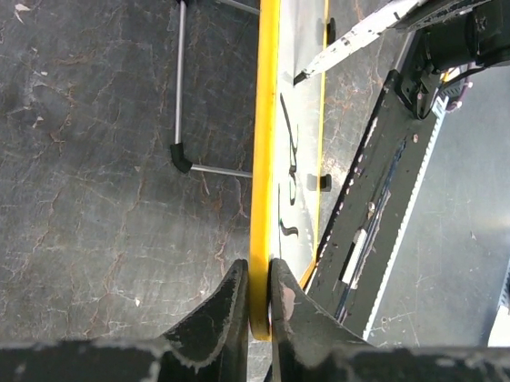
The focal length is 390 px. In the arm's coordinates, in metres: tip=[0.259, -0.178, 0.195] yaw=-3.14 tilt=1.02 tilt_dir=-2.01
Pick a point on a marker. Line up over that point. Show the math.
Marker: pixel (369, 29)
Going straight down, the gripper lands at: (121, 242)
Error right in the image: about 0.052 m
Error up in the image: about 0.102 m
Image right, in the arm's axes = (cos(yaw), sin(yaw)) = (cos(-3.14), sin(-3.14)) = (-1.000, -0.002)
Image up, in the arm's axes = (-sin(yaw), cos(yaw)) = (0.002, -1.000)
Move = error right * image right + error up * image up = 0.052 * (-1.000, -0.002) + 0.102 * (0.002, -1.000) = (-0.052, -0.102) m
Target = tip + move = (0.259, -0.178) + (-0.052, -0.102) = (0.207, -0.280) m
Distance to move = sqrt((-0.052)^2 + (-0.102)^2) = 0.114 m
Already lined up (within 0.02 m)? 0.114 >= 0.02, so no
